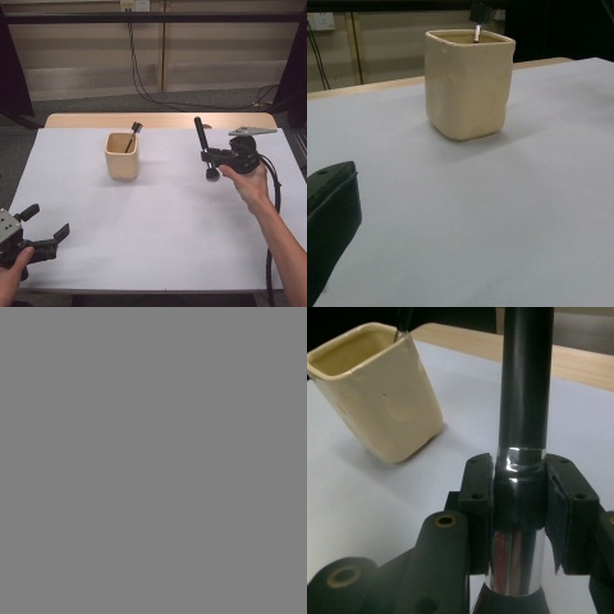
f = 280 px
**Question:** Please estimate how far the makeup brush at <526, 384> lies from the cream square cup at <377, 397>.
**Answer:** Estimated: 19.1 centimetres.

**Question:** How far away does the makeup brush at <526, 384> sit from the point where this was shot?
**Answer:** 7.3 centimetres from the camera.

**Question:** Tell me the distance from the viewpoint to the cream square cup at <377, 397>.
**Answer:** It's roughly 24.1 centimetres from the lens.

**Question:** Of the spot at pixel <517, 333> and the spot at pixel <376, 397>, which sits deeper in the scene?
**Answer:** the spot at pixel <376, 397>

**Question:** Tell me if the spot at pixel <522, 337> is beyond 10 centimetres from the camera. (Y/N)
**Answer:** N.

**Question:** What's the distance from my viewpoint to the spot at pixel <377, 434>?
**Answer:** Roughly 26.0 centimetres.

